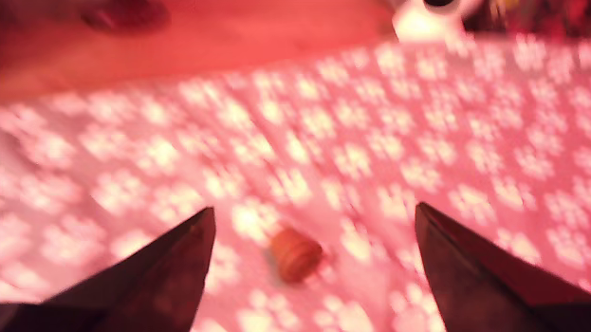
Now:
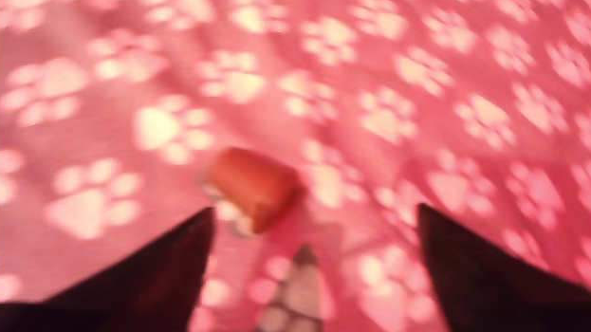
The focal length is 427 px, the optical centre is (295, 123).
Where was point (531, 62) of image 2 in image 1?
[502, 165]
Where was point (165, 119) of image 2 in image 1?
[246, 212]
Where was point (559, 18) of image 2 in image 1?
[521, 135]
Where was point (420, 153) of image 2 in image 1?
hidden
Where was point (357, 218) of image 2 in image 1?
[381, 267]
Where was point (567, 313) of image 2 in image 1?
on the gripper
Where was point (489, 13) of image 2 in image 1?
[465, 137]
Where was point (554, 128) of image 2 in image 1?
[527, 207]
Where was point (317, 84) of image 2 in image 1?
[344, 186]
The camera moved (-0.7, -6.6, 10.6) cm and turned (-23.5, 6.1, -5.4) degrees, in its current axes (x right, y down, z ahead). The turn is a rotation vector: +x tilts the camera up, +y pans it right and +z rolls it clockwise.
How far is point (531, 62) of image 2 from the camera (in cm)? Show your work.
Match in image 1: (502, 165)
Lens distortion: small
Without the rotation = (502, 165) rotated by (23.5, -6.1, 5.4) degrees = (458, 5)
Disparity in x = 458 - 531 = -73 px
Pixels from centre = 458 - 295 = 163 px
Depth = (focal length * move right - pixels from centre * move ahead) / disparity = (427 * (-0.7) - 163 * 10.6) / (-73) = (-298.9 - 1727.8) / (-73) = -2026.7 / (-73) = 27.8 cm
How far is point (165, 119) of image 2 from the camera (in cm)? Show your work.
Match in image 1: (246, 212)
Lens distortion: small
Without the rotation = (246, 212) rotated by (23.5, -6.1, 5.4) degrees = (199, 27)
Disparity in y = 27 - 119 = -92 px
Pixels from centre = 27 - 123 = -96 px
Depth = (focal length * move down - pixels from centre * move ahead) / disparity = (427 * (-6.6) - (-96) * 10.6) / (-92) = (-2818.2 - (-1017.6)) / (-92) = -1800.6 / (-92) = 19.6 cm
